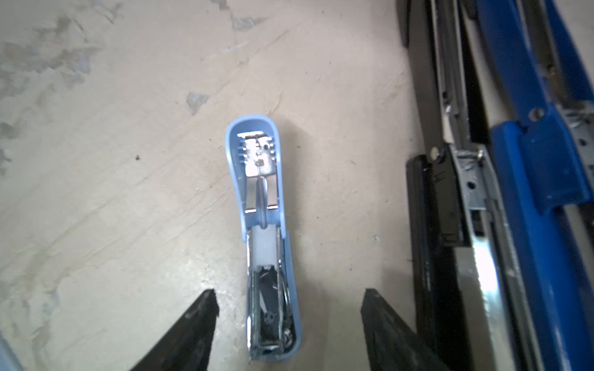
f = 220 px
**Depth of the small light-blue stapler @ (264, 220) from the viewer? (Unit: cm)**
Around 11.5 cm

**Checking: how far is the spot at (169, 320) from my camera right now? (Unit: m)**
Around 0.123 m

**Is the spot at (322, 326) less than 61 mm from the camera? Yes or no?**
No

